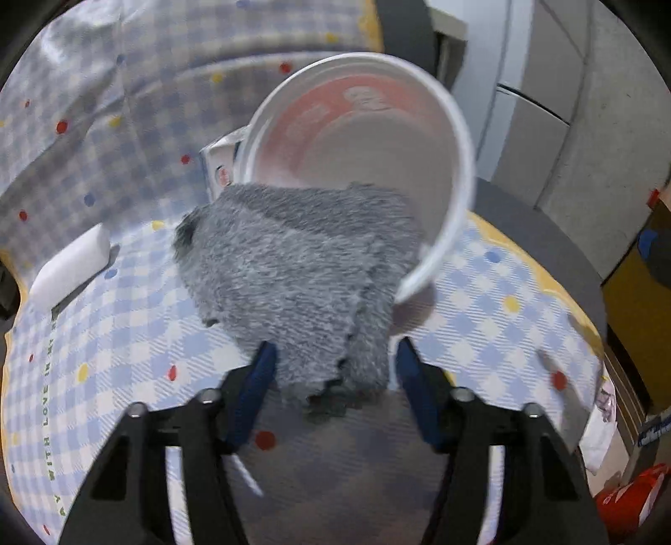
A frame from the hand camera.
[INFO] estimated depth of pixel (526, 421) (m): 0.055
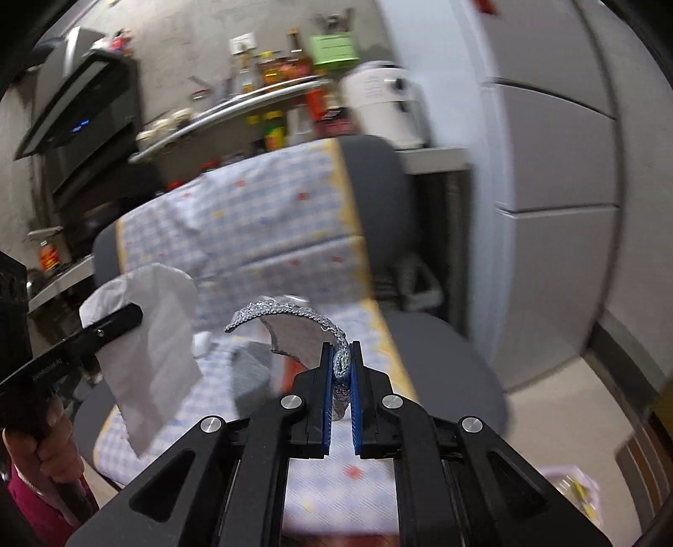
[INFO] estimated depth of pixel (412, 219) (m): 0.465
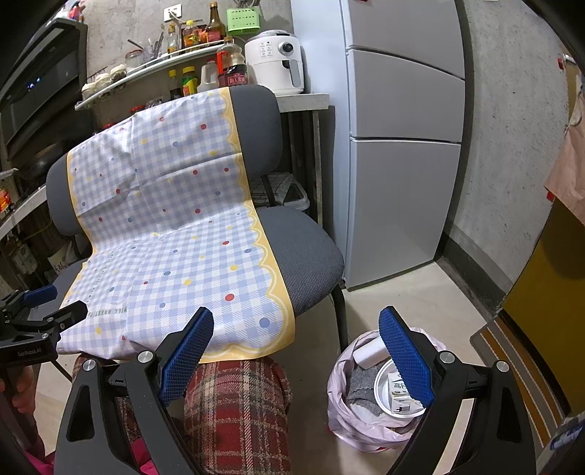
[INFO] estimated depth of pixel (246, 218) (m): 0.556
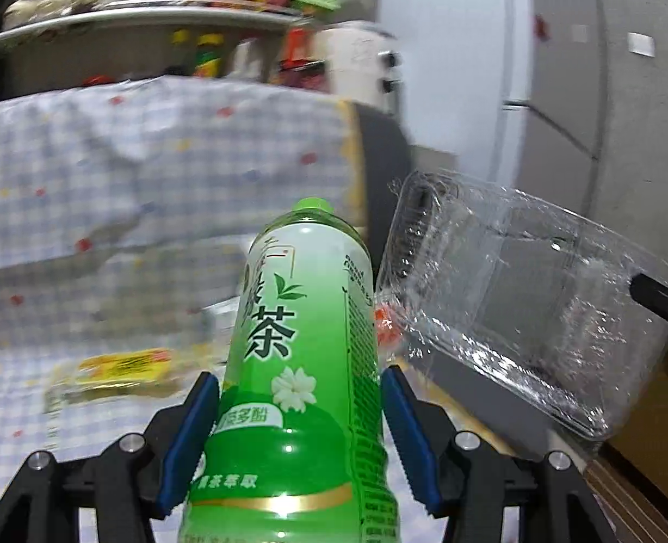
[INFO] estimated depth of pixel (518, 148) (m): 0.537
